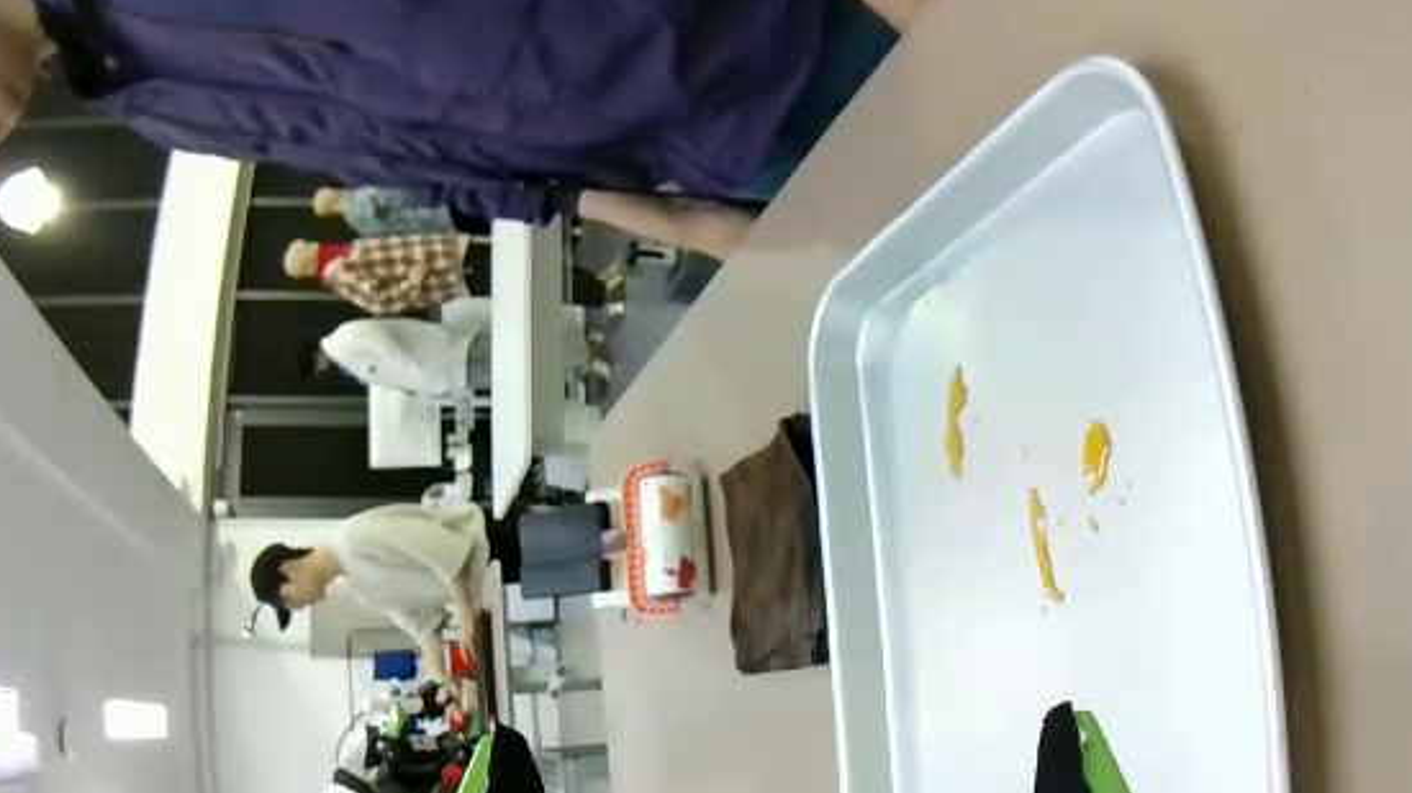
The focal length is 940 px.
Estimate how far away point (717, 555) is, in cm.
79.5
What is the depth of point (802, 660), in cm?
61.2
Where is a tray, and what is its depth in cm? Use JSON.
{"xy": [1048, 275], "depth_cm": 39.5}
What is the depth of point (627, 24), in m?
0.61
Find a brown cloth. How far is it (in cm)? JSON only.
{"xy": [781, 624], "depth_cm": 63.4}
